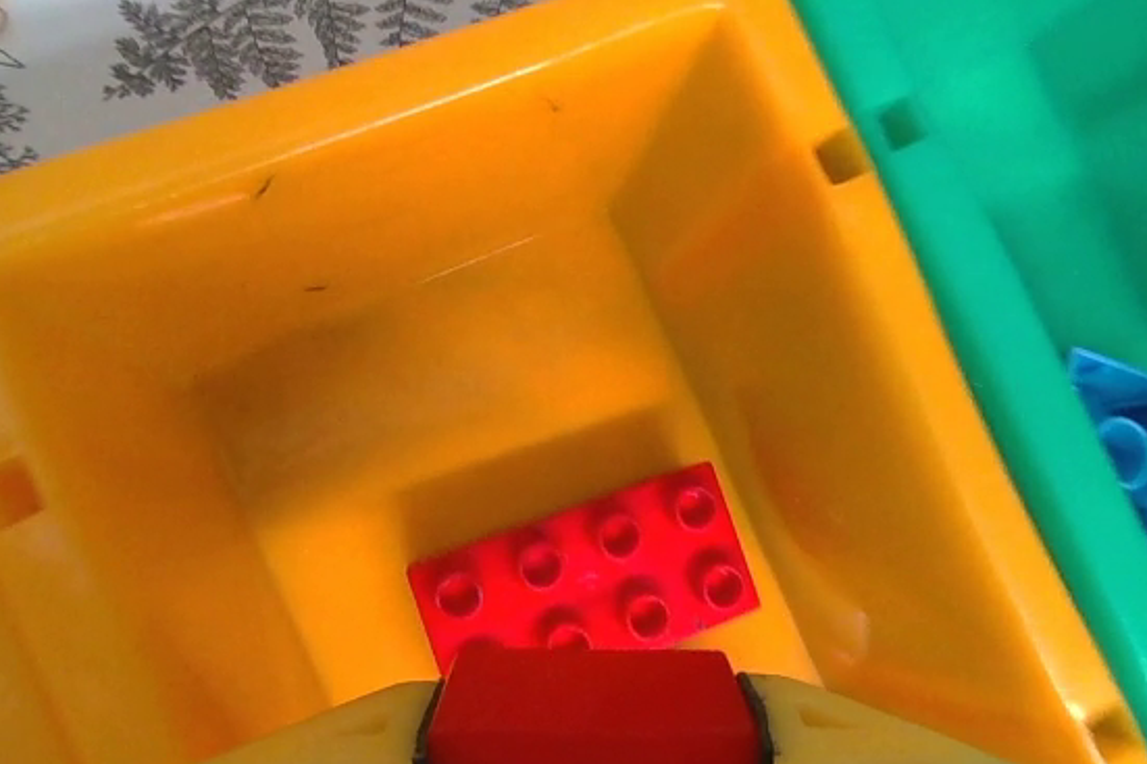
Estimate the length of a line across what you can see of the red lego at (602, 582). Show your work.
True span ~ 6.2 cm
Edge pixels: (432, 643), (736, 535)
Apparent span = sqrt((736 - 432)**2 + (643 - 535)**2) = 323 px
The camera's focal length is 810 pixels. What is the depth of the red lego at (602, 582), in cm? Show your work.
Depth = focal length * true span / apparent span = 810 * 6.2 / 323 = 15.5 cm
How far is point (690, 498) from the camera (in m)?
0.160
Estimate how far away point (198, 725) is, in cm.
9.8
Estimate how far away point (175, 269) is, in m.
0.110
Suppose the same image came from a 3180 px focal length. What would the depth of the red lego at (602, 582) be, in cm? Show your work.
Depth = focal length * true span / apparent span = 3180 * 6.2 / 323 = 61.0 cm
